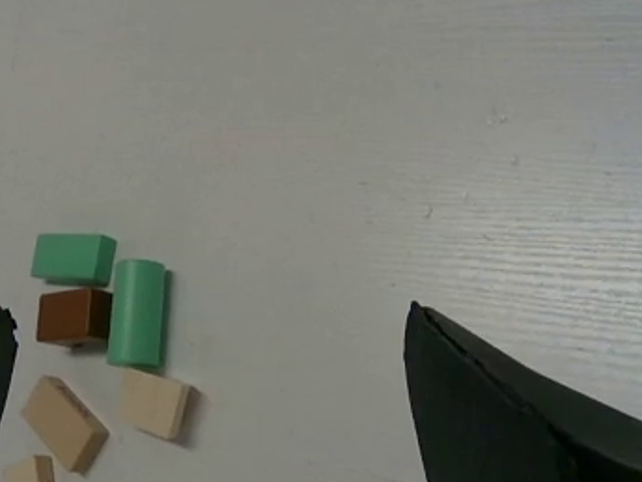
(1) Could you tell me the width of the brown block? I need it in cm. Tell me briefly.
Solution: Just about 3.3 centimeters.
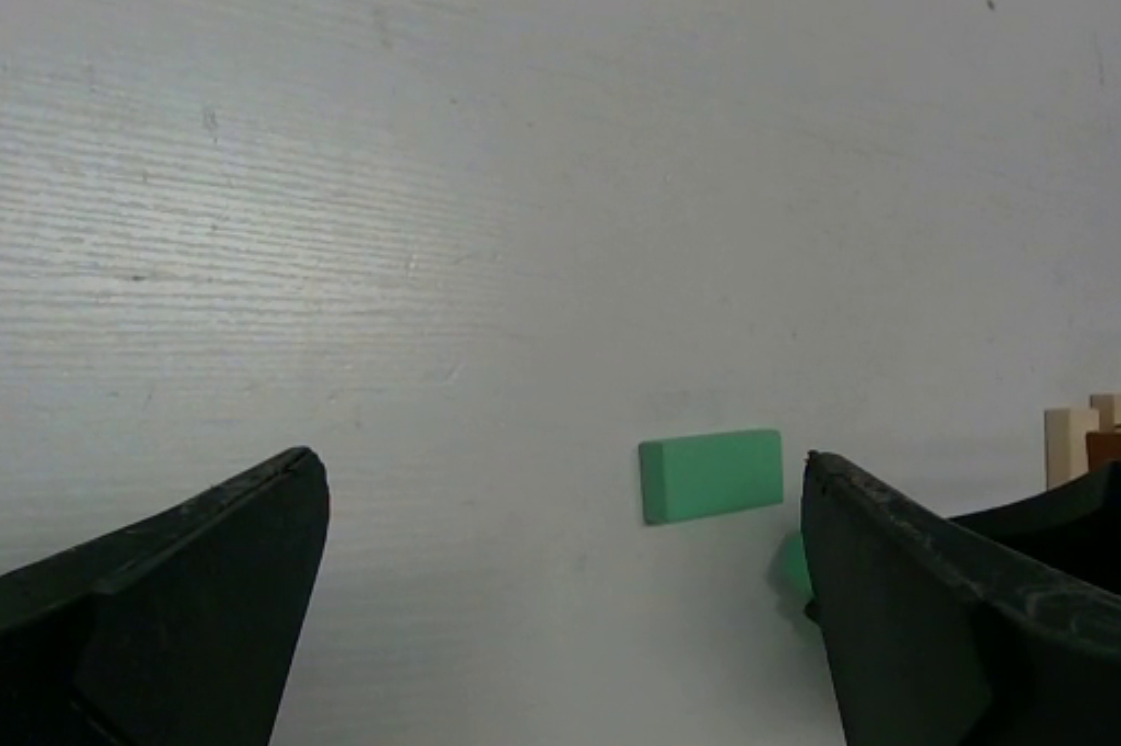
(2) Could you tell me the width of the green block? I need it in cm. Tell me briefly.
Solution: Just about 3.0 centimeters.
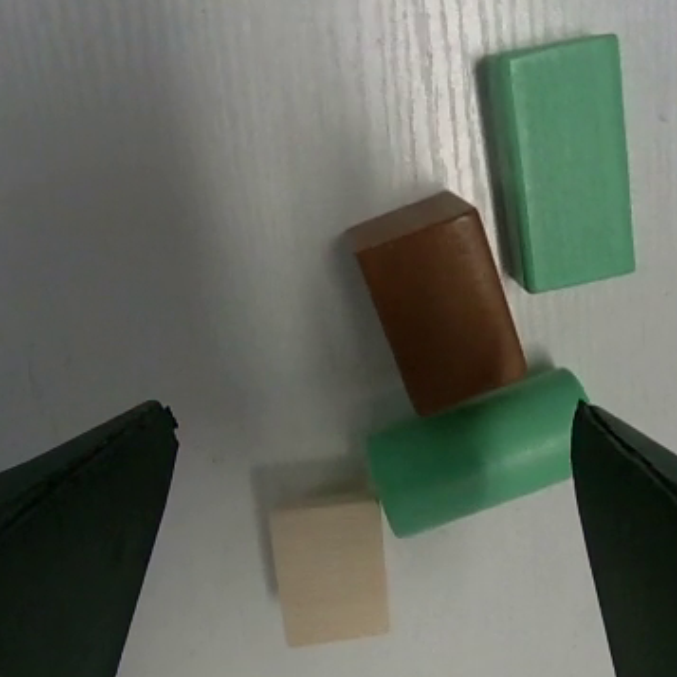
(3) Could you tell me the width of the flat green block at column 554, row 160? I need it in cm. Tell me briefly.
Solution: Just about 3.5 centimeters.
